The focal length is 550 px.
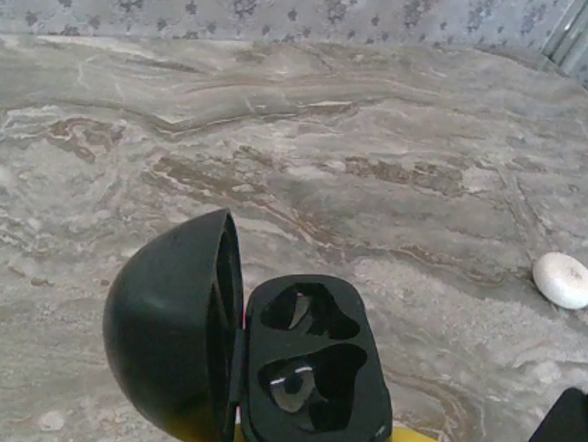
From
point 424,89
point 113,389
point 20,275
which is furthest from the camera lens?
point 424,89

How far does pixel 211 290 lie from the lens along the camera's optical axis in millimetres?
70

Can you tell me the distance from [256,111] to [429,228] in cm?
17.8

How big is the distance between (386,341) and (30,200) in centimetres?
23.8

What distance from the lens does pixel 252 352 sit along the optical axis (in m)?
0.080

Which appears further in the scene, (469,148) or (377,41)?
(377,41)

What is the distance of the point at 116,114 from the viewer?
1.404 ft

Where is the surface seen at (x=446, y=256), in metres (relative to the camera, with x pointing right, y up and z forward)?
(0.117, -0.028, 0.421)

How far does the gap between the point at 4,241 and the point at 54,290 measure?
45 mm

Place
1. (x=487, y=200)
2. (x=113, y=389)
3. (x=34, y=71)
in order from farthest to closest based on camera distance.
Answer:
(x=487, y=200), (x=34, y=71), (x=113, y=389)

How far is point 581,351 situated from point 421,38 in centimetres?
47.8

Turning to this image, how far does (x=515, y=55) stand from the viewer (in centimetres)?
77.7

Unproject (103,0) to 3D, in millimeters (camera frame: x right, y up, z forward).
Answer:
(-171, 196, 510)

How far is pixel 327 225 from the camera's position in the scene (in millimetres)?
406

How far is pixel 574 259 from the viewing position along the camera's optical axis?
434 millimetres

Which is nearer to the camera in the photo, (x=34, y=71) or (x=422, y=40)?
(x=34, y=71)

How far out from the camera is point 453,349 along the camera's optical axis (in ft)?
1.166

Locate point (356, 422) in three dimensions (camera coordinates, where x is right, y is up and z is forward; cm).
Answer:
(0.8, -2.5, 6.8)

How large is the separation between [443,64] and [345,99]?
0.202 m

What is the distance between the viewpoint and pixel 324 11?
0.629 metres

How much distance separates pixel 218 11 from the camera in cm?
56.9

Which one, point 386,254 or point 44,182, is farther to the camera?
point 386,254

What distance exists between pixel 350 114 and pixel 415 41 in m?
0.261
